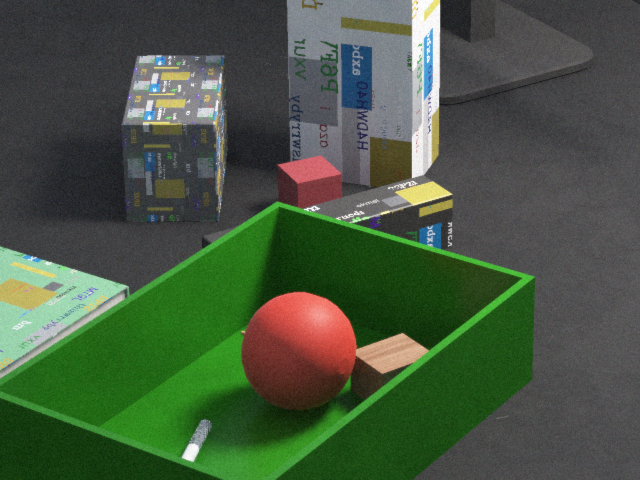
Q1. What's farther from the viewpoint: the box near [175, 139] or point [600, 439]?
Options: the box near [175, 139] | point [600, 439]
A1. the box near [175, 139]

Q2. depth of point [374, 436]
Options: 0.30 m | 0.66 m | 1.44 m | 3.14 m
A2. 1.44 m

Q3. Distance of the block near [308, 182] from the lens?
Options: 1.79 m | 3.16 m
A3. 1.79 m

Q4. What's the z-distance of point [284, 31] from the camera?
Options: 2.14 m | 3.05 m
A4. 2.14 m

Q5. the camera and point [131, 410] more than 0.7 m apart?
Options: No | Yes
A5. Yes

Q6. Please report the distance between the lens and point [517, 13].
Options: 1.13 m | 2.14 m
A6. 2.14 m

